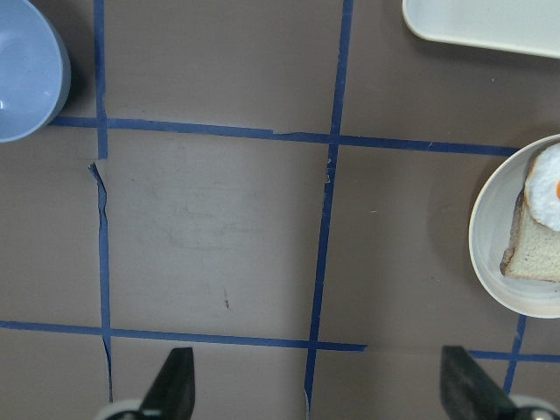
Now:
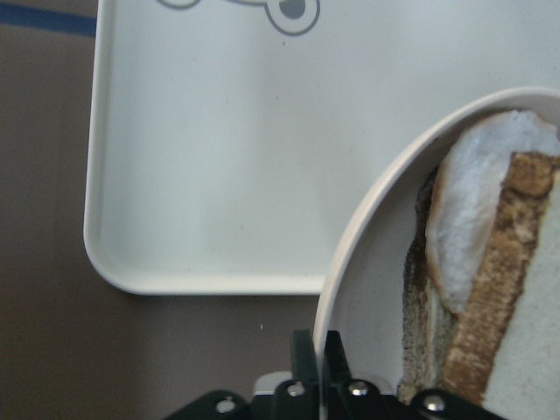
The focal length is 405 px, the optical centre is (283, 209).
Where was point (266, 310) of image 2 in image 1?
[495, 73]
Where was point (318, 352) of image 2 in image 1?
on the gripper
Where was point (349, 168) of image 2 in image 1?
out of view
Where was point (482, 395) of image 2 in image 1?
out of view
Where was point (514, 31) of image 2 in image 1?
out of view
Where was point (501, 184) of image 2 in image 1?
out of view
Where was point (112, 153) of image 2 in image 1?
out of view
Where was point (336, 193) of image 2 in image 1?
out of view
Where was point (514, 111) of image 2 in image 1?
out of view
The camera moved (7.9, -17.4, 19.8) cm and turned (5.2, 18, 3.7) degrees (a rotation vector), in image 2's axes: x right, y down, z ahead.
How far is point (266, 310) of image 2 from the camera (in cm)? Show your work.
In image 1: (495, 73)
Lens distortion: small
With the camera's turn undone = (495, 73) rotated by (-5.2, -18, -3.7) degrees = (342, 116)
Shift in y = 116 − 310 = -194 px
Pixels from centre = 116 − 209 = -93 px
Depth = (focal length × move down − pixels from centre × move ahead) / shift = (405 × (-17.4) − (-93) × 19.8) / (-194) = (-7047 − (-1841.4)) / (-194) = -5205.6 / (-194) = 26.8 cm
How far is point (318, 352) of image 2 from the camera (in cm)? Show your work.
In image 1: it moves with the camera, so can't triangulate
Estimated depth ≈ 14.6 cm
